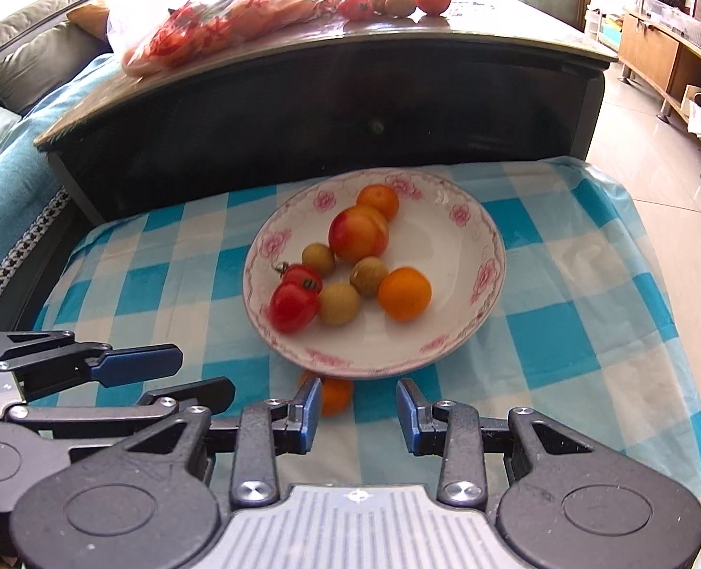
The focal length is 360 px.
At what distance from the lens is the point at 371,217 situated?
239 millimetres

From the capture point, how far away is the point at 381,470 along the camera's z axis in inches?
7.22

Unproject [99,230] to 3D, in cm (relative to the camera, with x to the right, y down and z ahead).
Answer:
(-31.5, -7.2, 36.2)

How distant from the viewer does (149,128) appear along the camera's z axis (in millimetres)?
290

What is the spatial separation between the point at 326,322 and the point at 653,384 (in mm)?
225

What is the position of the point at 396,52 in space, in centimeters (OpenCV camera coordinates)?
(3.4, -18.1, 23.3)

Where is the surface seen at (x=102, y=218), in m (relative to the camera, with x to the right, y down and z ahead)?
(-0.349, -0.098, 0.406)

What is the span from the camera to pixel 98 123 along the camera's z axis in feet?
0.918

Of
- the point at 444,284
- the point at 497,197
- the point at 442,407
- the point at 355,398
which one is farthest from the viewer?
the point at 497,197

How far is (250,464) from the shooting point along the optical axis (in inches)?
2.54

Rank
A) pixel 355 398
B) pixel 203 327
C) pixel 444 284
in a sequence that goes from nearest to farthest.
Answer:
pixel 355 398
pixel 444 284
pixel 203 327

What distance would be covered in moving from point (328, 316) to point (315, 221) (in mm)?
97

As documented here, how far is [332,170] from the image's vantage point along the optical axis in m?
0.333

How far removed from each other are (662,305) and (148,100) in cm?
46.3

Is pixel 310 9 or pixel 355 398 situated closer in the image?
pixel 355 398

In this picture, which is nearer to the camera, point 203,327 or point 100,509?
point 100,509

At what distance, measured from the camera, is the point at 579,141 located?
274 millimetres

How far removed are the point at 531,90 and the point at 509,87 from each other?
2.1cm

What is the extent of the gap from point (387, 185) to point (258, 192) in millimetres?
136

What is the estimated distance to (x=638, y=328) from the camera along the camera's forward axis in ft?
0.609

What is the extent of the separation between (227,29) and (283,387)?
0.307 meters

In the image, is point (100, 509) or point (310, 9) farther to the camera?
point (310, 9)

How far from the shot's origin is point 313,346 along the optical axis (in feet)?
0.720
